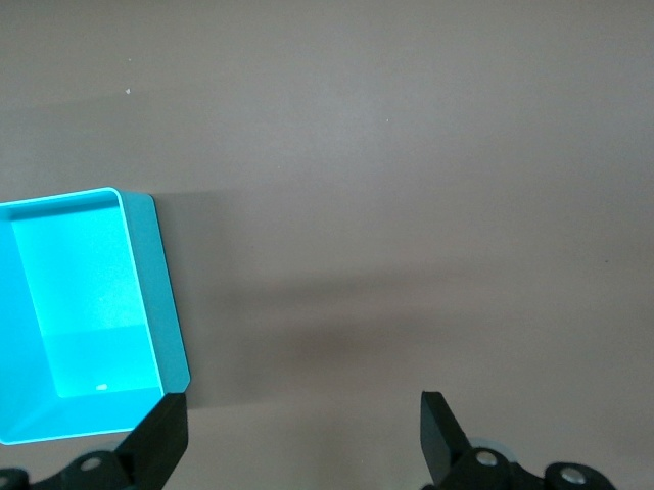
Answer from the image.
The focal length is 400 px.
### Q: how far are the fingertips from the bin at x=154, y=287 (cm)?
43.8 centimeters

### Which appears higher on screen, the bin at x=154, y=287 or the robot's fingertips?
the bin at x=154, y=287

